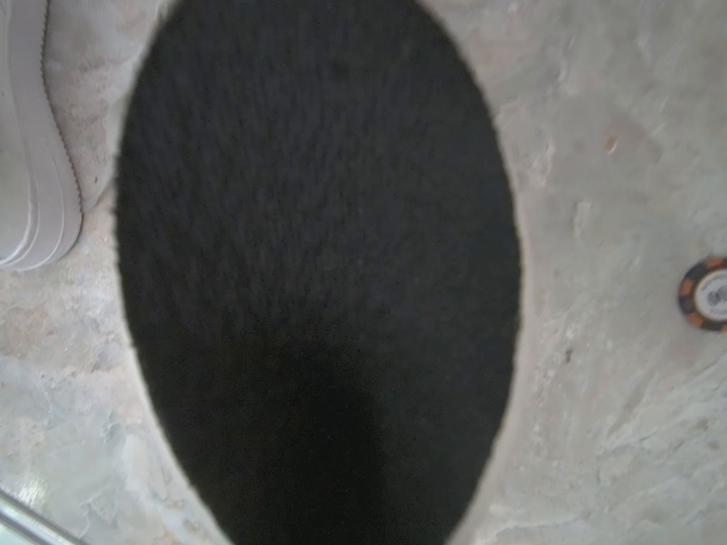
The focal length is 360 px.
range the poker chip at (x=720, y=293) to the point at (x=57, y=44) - 47.0 cm.
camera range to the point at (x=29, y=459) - 25.5 cm.
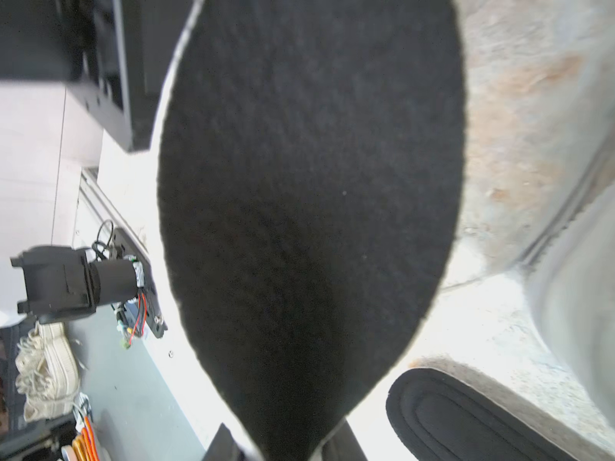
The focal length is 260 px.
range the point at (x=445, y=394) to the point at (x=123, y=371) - 53.3 cm.
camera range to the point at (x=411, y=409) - 18.4 cm.
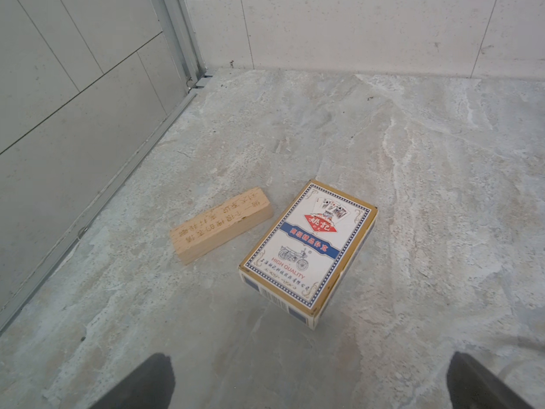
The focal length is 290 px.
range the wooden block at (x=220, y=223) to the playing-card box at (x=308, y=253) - 7.4 cm.
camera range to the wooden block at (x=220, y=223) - 22.7 cm.
